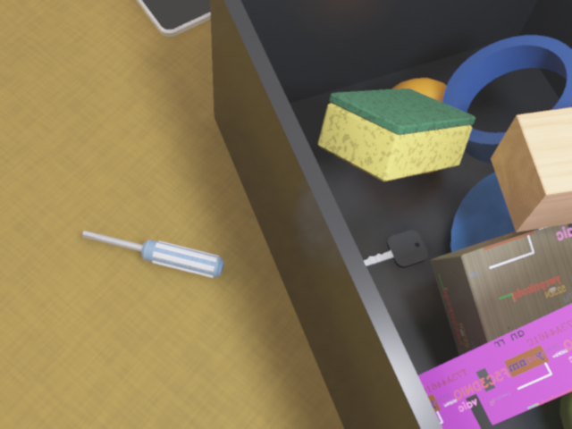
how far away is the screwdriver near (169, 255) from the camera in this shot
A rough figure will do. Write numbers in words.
Fifty-four centimetres

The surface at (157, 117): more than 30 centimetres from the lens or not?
Yes

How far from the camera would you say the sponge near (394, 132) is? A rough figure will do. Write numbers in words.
Forty-three centimetres

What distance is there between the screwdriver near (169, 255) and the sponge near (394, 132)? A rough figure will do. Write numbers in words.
Twenty centimetres

